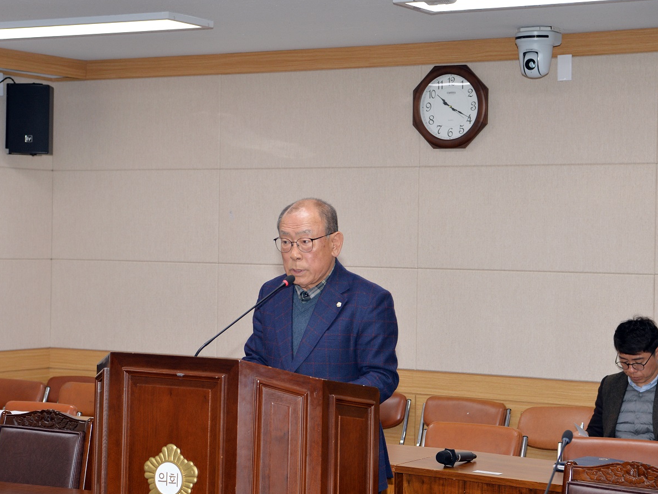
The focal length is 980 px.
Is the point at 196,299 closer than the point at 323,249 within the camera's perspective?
No

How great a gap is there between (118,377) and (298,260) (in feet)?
2.87

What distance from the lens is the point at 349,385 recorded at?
2.51 meters

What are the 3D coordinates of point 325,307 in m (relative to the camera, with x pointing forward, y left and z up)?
(3.21, 0.01, -0.20)

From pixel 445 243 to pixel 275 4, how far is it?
194cm

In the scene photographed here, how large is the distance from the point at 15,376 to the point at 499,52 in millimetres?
4217

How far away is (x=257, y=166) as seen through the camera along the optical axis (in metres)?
6.89

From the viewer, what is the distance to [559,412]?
543cm

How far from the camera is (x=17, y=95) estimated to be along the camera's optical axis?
23.6 feet

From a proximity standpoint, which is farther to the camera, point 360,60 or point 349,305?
point 360,60

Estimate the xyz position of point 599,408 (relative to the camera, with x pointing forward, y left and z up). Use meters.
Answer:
(5.07, -1.40, -0.83)

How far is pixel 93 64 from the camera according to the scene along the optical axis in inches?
289

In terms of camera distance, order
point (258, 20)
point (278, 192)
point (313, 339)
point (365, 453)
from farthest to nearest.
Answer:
point (278, 192), point (258, 20), point (313, 339), point (365, 453)

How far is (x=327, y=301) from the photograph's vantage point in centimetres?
322

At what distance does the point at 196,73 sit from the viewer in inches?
276

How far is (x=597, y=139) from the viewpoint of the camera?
5.91 meters

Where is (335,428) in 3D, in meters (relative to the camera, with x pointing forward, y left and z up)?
(2.43, -0.02, -0.45)

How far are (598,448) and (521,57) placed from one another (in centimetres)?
263

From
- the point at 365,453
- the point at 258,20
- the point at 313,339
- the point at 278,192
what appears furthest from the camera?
the point at 278,192

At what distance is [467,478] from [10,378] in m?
4.01

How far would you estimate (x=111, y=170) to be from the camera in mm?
7389

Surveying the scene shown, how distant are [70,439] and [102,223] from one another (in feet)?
13.0

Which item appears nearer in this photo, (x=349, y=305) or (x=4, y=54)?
(x=349, y=305)
